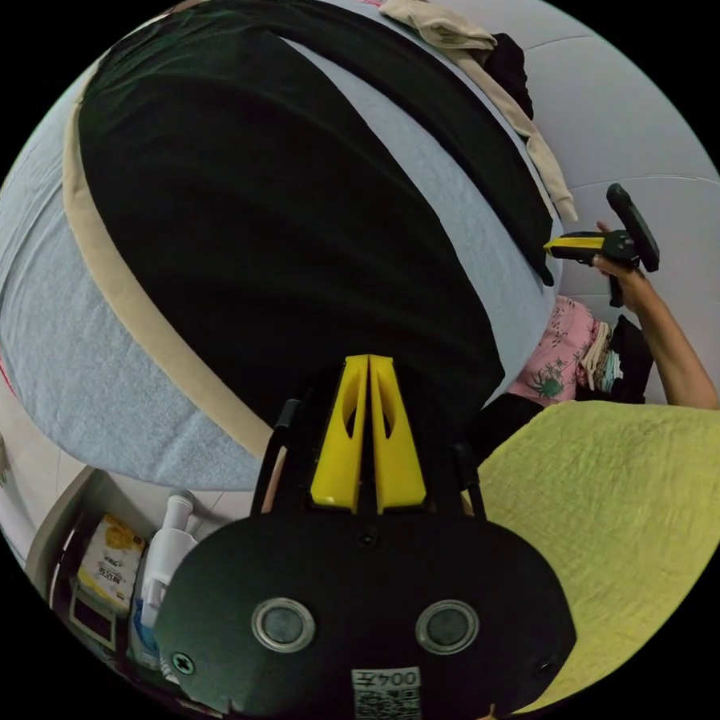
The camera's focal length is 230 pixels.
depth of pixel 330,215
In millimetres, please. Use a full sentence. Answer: The camera is separated from pixel 330,215 by 143 millimetres.
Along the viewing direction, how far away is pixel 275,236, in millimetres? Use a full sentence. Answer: The range from the camera to pixel 275,236 is 132 millimetres.
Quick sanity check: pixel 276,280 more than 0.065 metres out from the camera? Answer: yes
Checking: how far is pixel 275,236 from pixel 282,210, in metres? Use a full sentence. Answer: A straight line from pixel 275,236 to pixel 282,210 would be 0.020 metres long.
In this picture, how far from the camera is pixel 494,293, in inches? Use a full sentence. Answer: Pixel 494,293 appears at a camera distance of 9.9 inches.
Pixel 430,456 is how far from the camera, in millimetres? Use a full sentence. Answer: The distance from the camera to pixel 430,456 is 71 millimetres.
